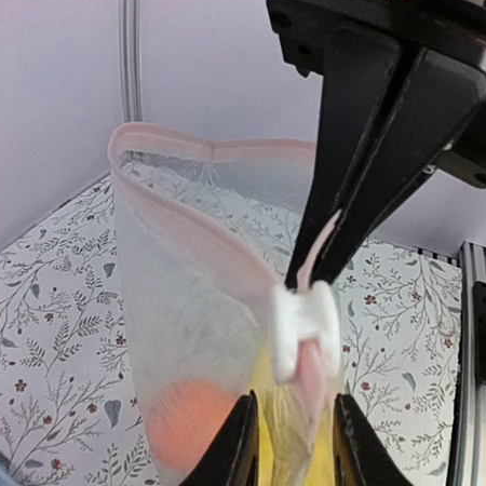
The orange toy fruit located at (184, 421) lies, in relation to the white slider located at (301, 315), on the left side of it in the image.
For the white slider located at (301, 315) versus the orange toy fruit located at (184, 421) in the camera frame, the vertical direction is up.
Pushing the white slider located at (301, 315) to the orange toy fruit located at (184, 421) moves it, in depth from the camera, farther
